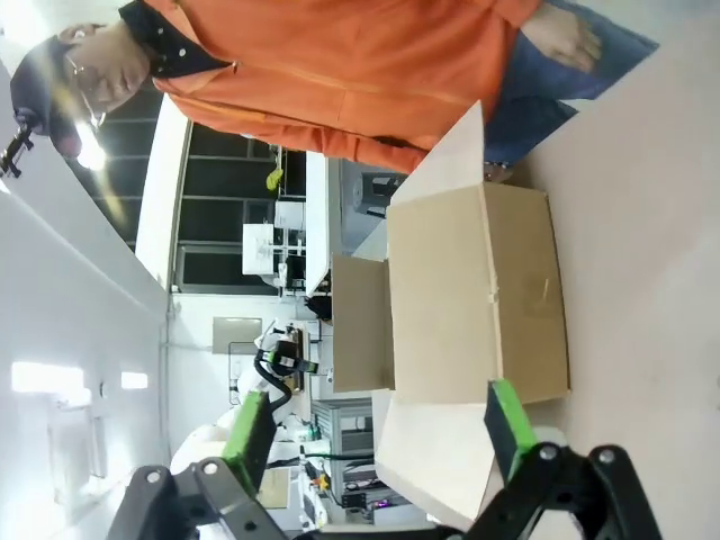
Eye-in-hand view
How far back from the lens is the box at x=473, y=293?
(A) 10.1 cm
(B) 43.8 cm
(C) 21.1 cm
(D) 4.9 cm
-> B
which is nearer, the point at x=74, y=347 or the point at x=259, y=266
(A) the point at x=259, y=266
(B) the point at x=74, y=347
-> B
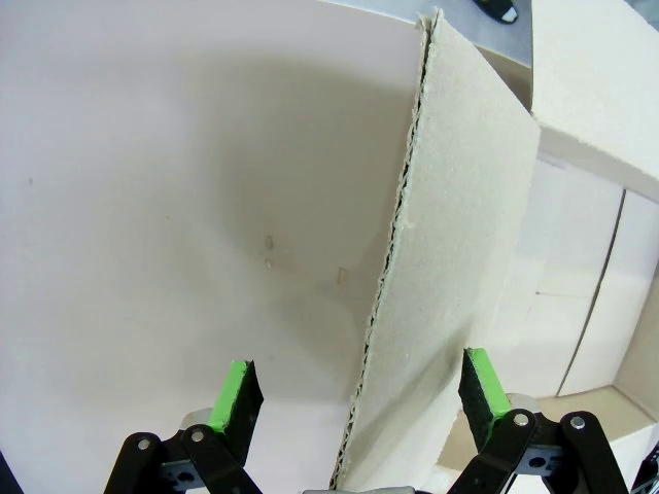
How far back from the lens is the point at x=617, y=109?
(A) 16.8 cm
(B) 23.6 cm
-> A
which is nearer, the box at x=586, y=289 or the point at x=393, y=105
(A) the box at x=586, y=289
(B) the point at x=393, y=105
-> B
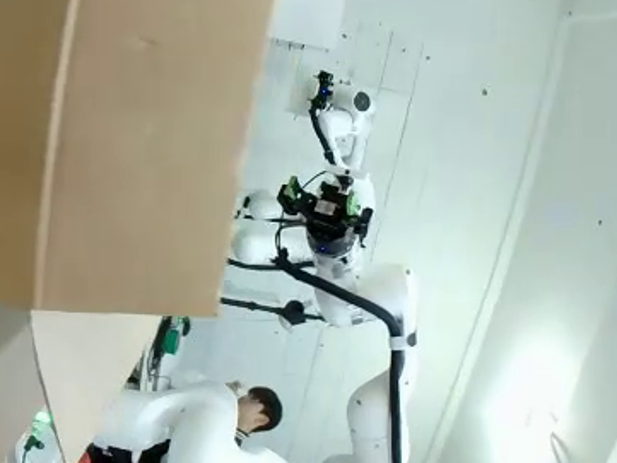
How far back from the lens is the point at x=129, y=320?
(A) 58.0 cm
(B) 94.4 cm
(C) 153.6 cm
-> A
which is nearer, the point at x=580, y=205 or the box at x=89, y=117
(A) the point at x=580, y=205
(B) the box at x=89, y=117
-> B
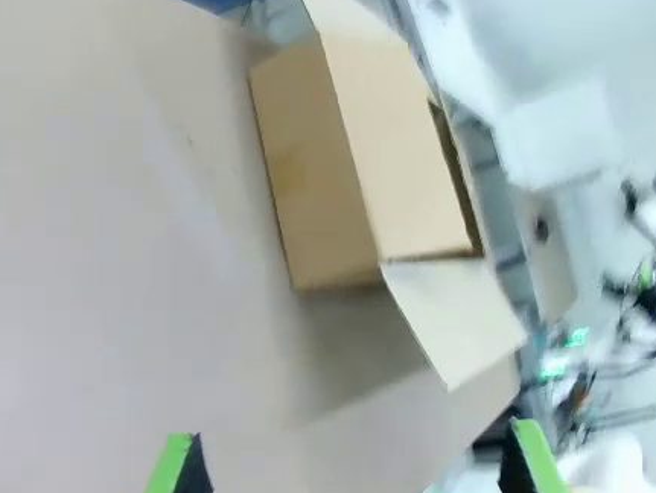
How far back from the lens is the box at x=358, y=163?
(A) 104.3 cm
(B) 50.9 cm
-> B
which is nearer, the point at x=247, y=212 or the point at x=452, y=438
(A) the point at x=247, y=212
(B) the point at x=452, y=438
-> A
